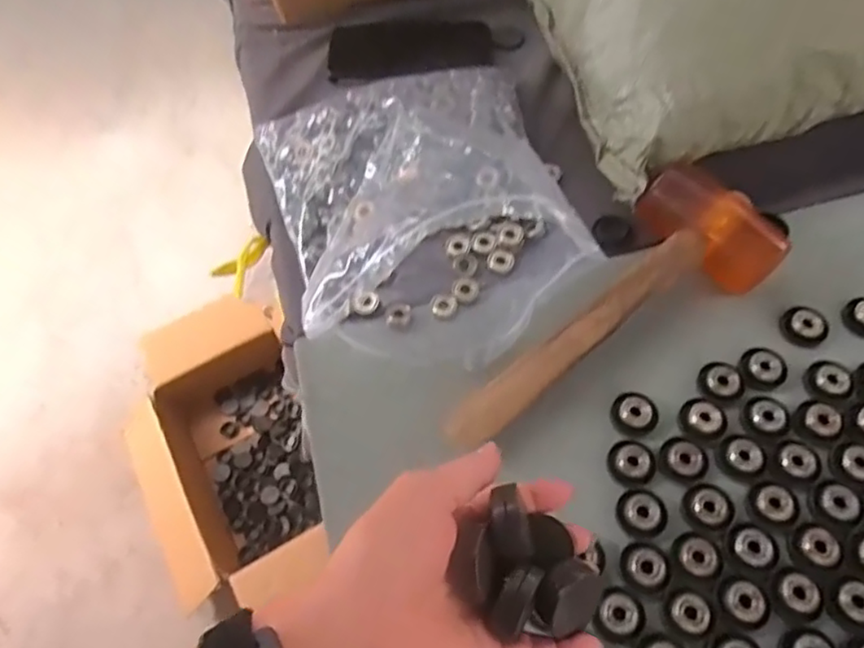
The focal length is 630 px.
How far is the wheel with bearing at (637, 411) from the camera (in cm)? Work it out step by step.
Endpoints: (611, 413), (658, 413)
Physical size ≈ 3.4 cm
Size in pixels = 658 - 611 = 47 px
Distance = focal length × physical size / size in pixels = 630 × 3.4 / 47 = 45.6 cm
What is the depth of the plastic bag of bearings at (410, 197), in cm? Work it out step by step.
Endpoints: (302, 330), (603, 255)
Physical size ≈ 24.8 cm
Size in pixels = √((603 - 302)² + (330 - 255)²) = 310 px
Distance = focal length × physical size / size in pixels = 630 × 24.8 / 310 = 50.4 cm
